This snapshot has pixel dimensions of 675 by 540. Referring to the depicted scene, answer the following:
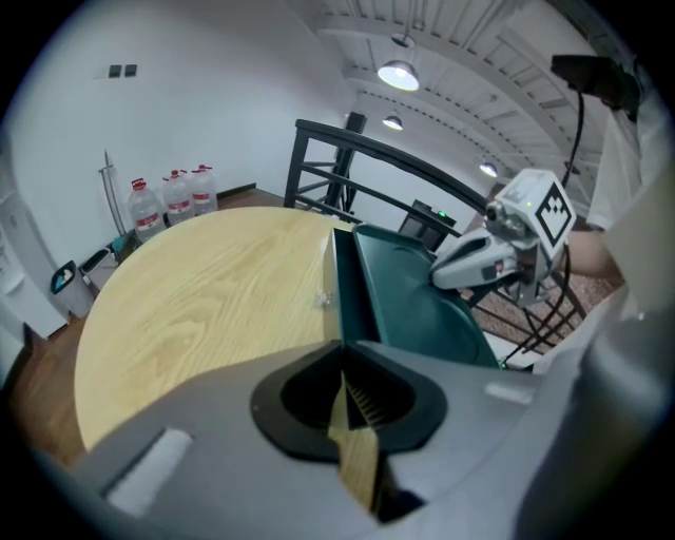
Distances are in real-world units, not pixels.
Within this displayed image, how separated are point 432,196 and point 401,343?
19.498 feet

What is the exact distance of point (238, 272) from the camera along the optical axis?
197mm

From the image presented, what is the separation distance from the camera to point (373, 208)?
16.671 ft

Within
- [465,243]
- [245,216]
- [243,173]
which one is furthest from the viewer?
[243,173]

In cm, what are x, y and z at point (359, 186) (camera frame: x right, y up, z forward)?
(10.6, 39.8, 73.9)

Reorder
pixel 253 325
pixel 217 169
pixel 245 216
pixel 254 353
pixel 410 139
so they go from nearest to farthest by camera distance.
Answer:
pixel 254 353 < pixel 253 325 < pixel 245 216 < pixel 217 169 < pixel 410 139

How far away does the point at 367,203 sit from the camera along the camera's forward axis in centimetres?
502.9

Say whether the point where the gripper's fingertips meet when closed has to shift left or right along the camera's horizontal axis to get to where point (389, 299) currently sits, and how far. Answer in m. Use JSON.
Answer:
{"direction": "right", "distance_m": 0.046}

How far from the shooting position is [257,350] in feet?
0.451

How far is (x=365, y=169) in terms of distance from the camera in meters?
4.662

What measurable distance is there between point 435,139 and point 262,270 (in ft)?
20.040

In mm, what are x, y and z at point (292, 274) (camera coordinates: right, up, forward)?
(-67, -14, 229)

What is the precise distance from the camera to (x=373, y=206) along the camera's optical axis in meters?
5.046

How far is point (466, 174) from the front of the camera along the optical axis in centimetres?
390.8

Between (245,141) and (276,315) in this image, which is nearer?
(276,315)

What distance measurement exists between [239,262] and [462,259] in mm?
300

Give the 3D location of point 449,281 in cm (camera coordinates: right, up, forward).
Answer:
(13.8, -1.9, 17.1)

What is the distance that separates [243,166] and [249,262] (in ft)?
7.157

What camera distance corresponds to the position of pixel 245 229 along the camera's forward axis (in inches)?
10.65

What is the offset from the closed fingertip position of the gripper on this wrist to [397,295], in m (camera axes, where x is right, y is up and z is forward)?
(0.055, 0.021, 0.052)

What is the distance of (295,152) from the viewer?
27.33 inches

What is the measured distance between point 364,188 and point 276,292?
28.30 inches

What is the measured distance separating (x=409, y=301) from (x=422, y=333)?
36 mm

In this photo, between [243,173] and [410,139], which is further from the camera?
[410,139]

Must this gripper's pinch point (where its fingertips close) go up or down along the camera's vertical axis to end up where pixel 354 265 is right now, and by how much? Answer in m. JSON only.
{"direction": "up", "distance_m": 0.054}

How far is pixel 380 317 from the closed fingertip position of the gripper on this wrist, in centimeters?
4.2

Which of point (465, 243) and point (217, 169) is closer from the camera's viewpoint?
point (465, 243)
